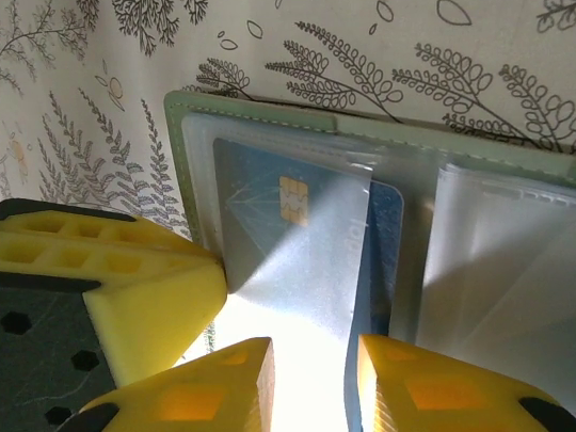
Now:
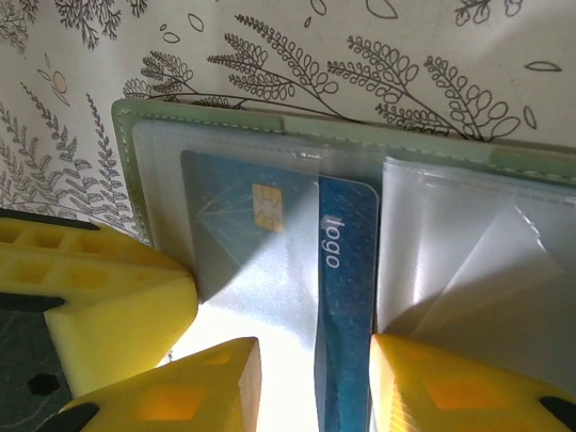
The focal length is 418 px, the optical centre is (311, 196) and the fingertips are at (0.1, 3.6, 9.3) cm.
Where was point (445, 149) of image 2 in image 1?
[515, 159]
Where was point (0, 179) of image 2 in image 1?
[55, 180]
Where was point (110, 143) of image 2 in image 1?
[163, 148]
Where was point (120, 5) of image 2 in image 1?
[178, 13]
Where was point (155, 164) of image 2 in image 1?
[202, 157]
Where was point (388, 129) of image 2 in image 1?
[452, 134]
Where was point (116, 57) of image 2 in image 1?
[173, 63]
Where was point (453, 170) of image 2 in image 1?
[522, 180]
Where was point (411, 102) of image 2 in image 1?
[482, 113]
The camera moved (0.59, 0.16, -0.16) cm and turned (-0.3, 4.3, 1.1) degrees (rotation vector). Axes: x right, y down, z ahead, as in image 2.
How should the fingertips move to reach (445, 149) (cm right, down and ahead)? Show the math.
Same point in image 1: (515, 159)
Lens distortion: small
With the camera's turn undone = (515, 159) rotated by (0.3, -4.3, -1.1) degrees = (477, 155)
Parallax in x = 477 - 445 = 32 px
Pixels from centre = 477 - 311 = 166 px
Depth = (focal length × move right - pixels from centre × move ahead) / parallax = (418 × 0.59 - 166 × (-0.16)) / 32 = (246.62 - (-26.56)) / 32 = 273.18 / 32 = 8.5 cm
Right of the camera = (x - centre x) × depth / focal length = (445 - 311) × 8.5 / 418 = 2.7 cm
Down from the camera = (y - centre y) × depth / focal length = (149 - 196) × 8.5 / 418 = -1.0 cm
From the fingertips = (right, down, depth) - fingertips = (2.7, -1.0, 8.5) - (0.1, 3.6, 9.3) = (2.6, -4.6, -0.8) cm
Is that point where the fingertips would close? no
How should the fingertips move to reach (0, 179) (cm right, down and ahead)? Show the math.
Same point in image 1: (55, 180)
Lens distortion: small
With the camera's turn undone = (55, 180) rotated by (0.3, -4.3, -1.1) degrees = (9, 182)
Parallax in x = 9 - 0 = 9 px, too small to triangulate
Depth by eye ≈ 20.0 cm
Right of the camera ≈ -15.1 cm
Down from the camera ≈ -0.8 cm
From the fingertips = (right, down, depth) - fingertips = (-15.1, -0.8, 20.0) - (0.1, 3.6, 9.3) = (-15.2, -4.4, 10.7) cm
Is that point where the fingertips would close? no
